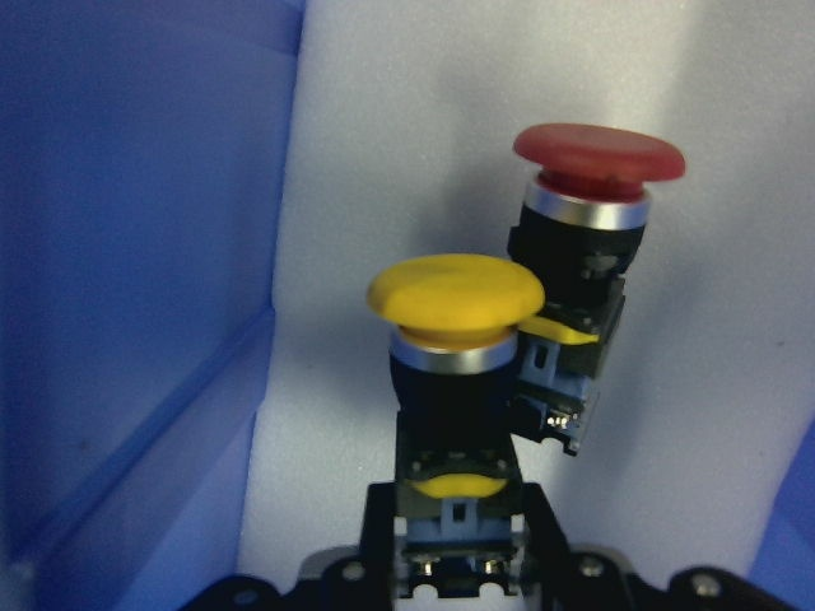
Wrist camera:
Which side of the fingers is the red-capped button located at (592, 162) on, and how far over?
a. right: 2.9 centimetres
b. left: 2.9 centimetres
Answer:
a.
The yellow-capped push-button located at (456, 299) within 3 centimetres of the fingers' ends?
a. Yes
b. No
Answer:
b.
